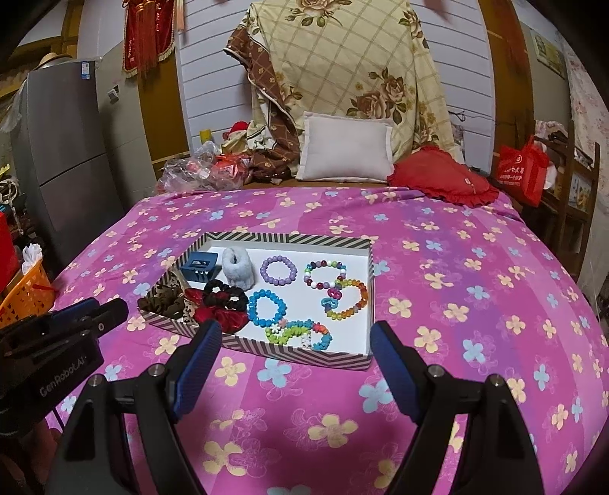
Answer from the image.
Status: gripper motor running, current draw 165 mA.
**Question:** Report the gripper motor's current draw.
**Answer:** The gripper motor's current draw is 165 mA.

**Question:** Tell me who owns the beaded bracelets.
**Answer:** I can't tell who owns the bracelets from the photo.

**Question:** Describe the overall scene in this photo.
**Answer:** A bed with a purple floral cover fills much of the view, and a shallow box holding beaded bracelets and hair accessories sits on it. Pillows and a draped floral cloth are at the back, with a grey refrigerator on the left and a wooden chair on the right. Dark gripper parts are visible in the foreground.

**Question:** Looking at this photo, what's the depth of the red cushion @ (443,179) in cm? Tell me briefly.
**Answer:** The depth of the red cushion @ (443,179) is 62.2 cm.

